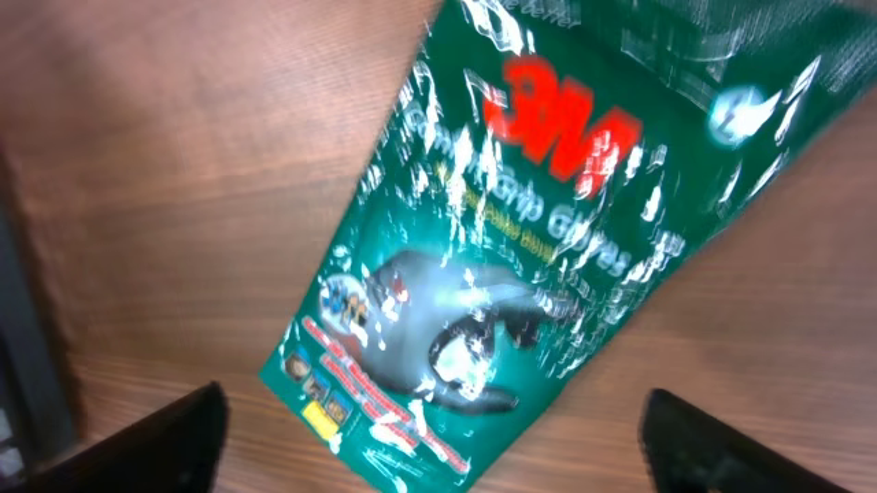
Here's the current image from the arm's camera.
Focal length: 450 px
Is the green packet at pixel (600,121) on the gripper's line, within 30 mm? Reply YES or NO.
NO.
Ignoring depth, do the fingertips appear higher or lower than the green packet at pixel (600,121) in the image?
Lower.
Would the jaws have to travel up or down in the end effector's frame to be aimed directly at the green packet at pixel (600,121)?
Up.
